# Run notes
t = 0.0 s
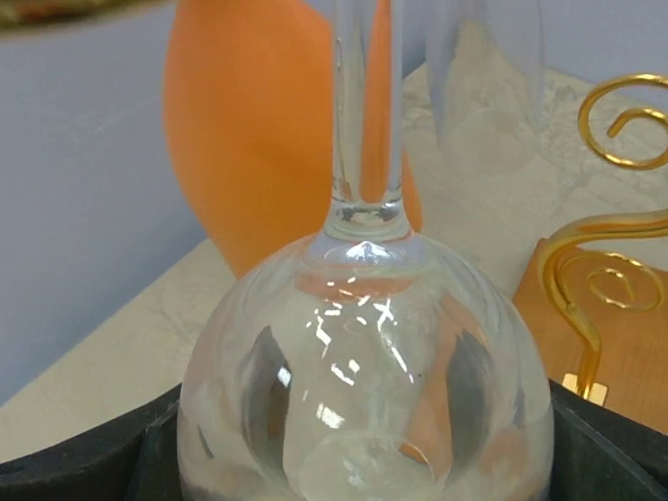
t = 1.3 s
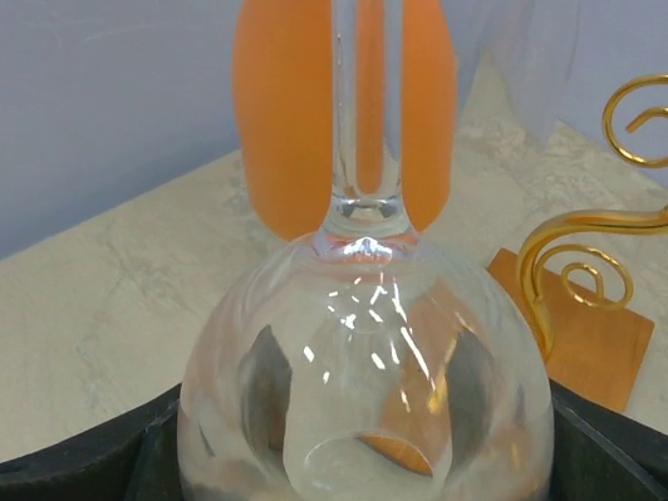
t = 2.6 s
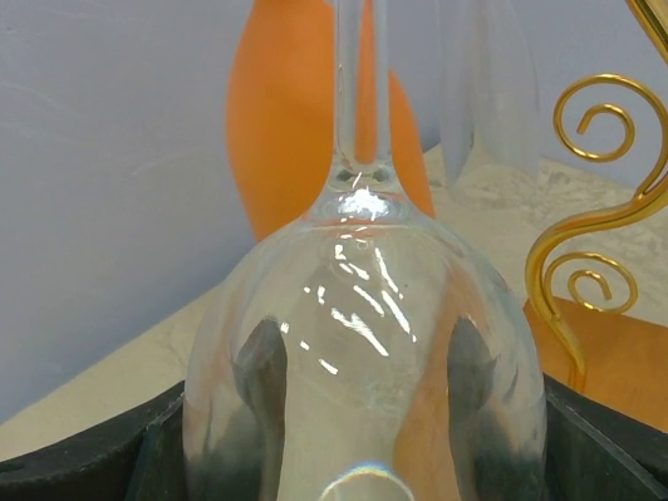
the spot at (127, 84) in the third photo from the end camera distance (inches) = 16.5
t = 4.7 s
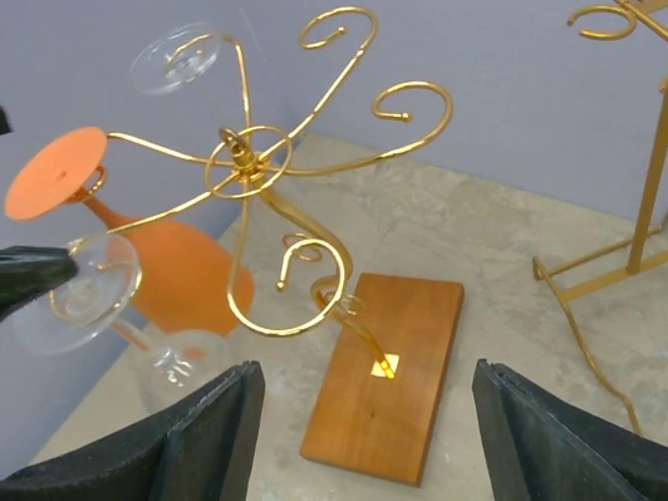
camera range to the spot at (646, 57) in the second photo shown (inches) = 17.4
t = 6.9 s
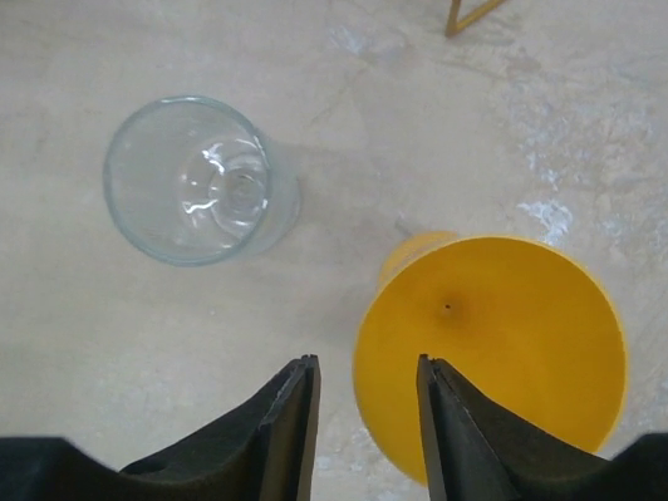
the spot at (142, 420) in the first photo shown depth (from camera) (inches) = 3.9
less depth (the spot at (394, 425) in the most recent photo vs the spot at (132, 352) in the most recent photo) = spot at (394, 425) in the most recent photo
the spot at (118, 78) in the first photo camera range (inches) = 16.3
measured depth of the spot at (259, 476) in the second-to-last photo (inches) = 21.8
